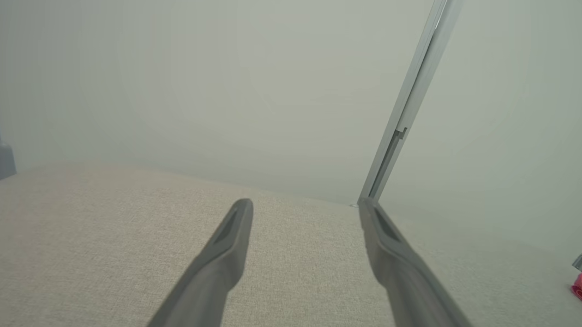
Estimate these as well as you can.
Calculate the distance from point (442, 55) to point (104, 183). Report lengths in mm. 787 mm
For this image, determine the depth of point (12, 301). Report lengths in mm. 205 mm
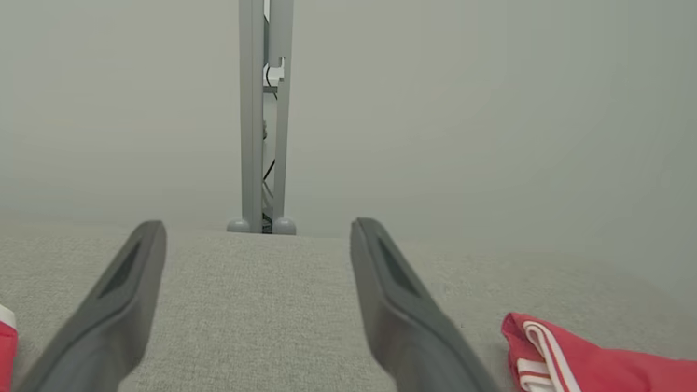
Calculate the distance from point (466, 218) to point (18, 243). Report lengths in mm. 630 mm
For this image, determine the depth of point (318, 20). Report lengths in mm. 647 mm
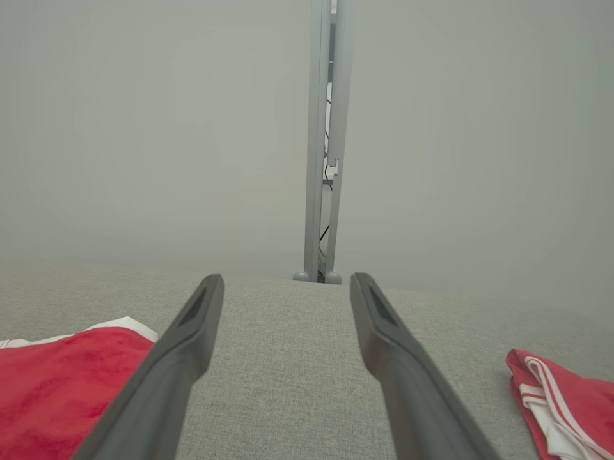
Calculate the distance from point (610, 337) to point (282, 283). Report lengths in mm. 386 mm
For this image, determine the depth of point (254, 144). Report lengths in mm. 658 mm
